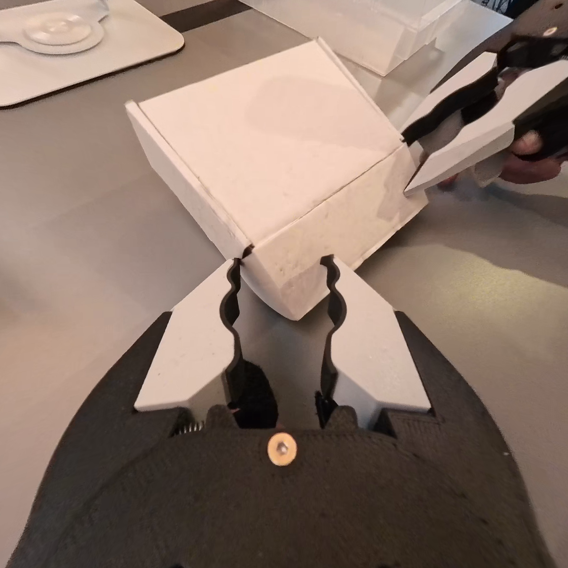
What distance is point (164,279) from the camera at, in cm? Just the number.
17.1

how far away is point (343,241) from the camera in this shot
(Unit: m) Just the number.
0.157

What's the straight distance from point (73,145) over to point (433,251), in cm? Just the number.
32.9

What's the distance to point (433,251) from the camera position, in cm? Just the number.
20.6

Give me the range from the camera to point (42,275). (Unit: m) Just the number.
0.163

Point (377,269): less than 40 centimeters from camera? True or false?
true

